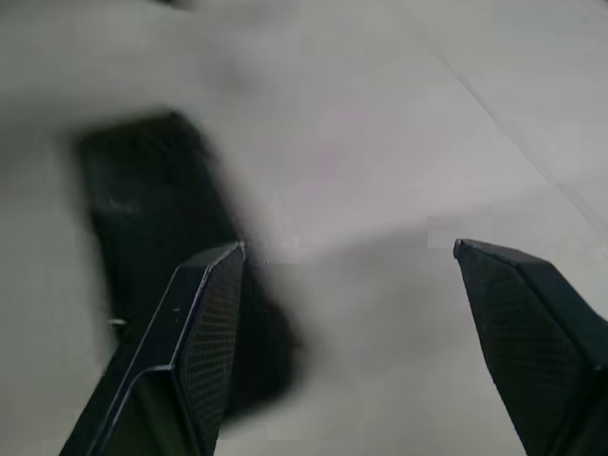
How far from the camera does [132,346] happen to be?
6.1 cm

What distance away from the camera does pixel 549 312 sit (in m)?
0.06

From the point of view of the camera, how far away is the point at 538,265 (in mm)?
74

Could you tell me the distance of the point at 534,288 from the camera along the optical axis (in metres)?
0.07

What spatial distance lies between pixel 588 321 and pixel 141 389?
69mm

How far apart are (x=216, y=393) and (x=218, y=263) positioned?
2.5 cm

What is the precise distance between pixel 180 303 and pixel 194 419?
1.9cm

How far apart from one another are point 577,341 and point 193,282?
0.205 feet

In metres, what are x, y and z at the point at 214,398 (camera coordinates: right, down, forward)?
(-0.017, 0.032, 0.074)

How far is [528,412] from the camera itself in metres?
0.07

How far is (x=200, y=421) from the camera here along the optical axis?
0.218ft

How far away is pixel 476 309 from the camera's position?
0.306 feet

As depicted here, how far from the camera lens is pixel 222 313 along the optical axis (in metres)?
0.08

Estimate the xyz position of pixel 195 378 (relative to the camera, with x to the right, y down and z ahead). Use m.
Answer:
(-0.018, 0.025, 0.065)

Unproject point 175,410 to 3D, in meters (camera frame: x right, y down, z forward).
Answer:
(-0.020, 0.028, 0.060)

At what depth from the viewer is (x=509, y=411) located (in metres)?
0.08
